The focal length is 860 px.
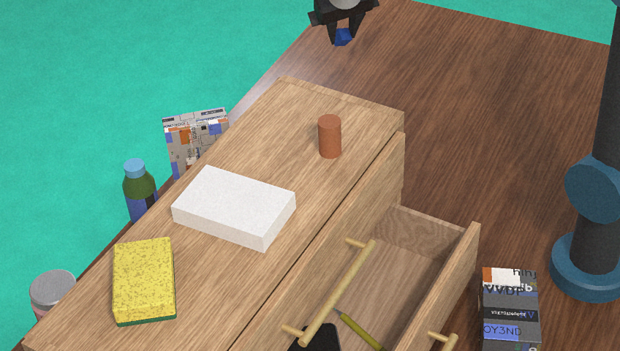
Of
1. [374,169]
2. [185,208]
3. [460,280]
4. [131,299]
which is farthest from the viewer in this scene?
[460,280]

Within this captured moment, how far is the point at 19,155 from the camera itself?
8.046ft

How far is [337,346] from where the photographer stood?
1102 mm

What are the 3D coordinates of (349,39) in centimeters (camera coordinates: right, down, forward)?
(6.4, -22.1, 140.4)

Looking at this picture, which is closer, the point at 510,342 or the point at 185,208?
the point at 185,208

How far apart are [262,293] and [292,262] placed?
0.198ft

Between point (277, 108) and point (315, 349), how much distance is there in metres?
0.315

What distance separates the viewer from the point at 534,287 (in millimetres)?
1111

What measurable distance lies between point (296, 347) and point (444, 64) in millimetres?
693

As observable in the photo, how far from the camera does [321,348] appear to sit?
110.1 centimetres

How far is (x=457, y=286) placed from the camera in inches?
44.43

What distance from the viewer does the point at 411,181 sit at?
1.358 meters

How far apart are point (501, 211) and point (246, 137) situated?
44.0 cm

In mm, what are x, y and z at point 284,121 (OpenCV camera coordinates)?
(-33, -69, 1106)

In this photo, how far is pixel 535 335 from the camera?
1.056 metres

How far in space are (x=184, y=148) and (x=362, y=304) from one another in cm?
33.1

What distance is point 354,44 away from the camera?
64.71 inches

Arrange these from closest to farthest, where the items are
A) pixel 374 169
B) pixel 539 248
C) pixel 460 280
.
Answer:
pixel 374 169 < pixel 460 280 < pixel 539 248

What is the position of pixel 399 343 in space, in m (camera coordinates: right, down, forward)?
(0.104, 0.194, 0.999)

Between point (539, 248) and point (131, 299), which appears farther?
point (539, 248)

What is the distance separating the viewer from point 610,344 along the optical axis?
1.117 metres

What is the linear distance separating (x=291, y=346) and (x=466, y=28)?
2.698 feet
